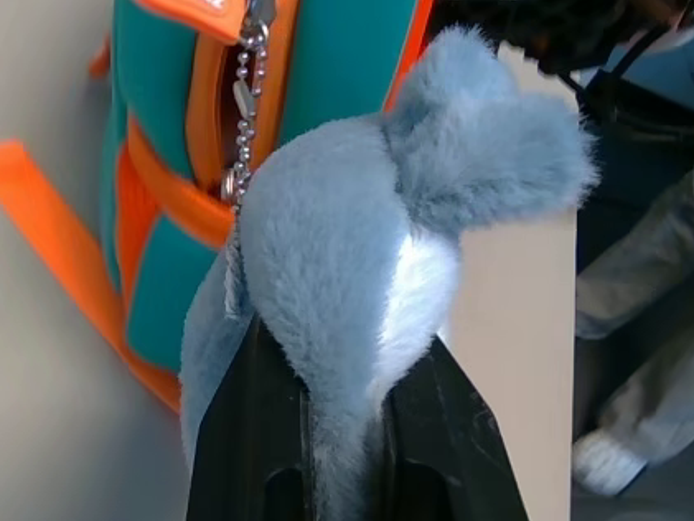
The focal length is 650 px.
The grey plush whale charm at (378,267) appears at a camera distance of 9 cm.
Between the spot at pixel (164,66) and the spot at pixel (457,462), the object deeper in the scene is the spot at pixel (164,66).
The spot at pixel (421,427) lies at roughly 8 cm from the camera.
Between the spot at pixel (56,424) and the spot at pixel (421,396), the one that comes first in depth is the spot at pixel (421,396).
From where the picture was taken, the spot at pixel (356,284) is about 9 cm away.
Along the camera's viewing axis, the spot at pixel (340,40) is 16 cm out.
